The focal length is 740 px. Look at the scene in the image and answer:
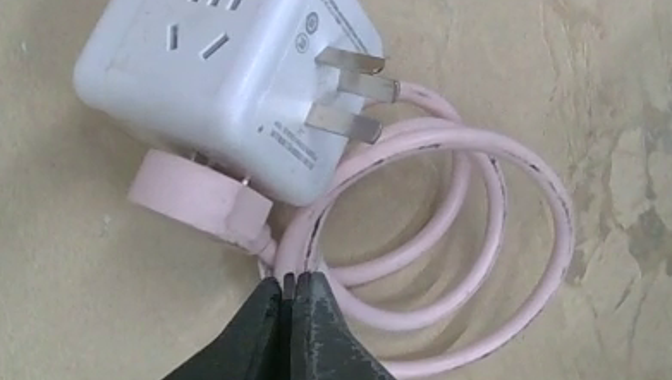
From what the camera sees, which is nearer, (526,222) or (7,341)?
(7,341)

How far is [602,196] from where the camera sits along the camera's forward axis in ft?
1.06

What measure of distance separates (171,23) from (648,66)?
23.8 centimetres

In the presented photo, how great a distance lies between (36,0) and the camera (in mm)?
220

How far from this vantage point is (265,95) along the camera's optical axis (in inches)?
6.86

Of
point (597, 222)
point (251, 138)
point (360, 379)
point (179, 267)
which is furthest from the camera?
point (597, 222)

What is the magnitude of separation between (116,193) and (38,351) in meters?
0.05

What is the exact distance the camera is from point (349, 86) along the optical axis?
199mm

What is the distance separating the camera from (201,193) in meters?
0.18

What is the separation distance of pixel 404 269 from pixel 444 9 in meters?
0.10

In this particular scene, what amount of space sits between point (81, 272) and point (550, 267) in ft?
0.53

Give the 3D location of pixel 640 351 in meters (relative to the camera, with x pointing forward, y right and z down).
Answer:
(0.334, 0.137, 0.073)

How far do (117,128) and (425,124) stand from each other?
9.6 cm

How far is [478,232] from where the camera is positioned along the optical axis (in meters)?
0.29

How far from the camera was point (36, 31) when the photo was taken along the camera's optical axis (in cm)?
22.1

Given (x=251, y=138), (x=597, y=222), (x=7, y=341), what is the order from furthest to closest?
1. (x=597, y=222)
2. (x=7, y=341)
3. (x=251, y=138)

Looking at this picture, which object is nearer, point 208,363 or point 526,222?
point 208,363

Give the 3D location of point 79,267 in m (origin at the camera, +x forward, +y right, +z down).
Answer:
(0.228, -0.079, 0.024)

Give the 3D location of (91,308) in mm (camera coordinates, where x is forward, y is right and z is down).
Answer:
(229, -76, 37)

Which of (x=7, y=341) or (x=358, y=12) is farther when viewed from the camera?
(x=7, y=341)

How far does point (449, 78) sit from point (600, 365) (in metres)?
0.14

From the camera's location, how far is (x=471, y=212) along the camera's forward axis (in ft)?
0.96

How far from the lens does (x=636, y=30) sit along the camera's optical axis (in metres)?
0.33
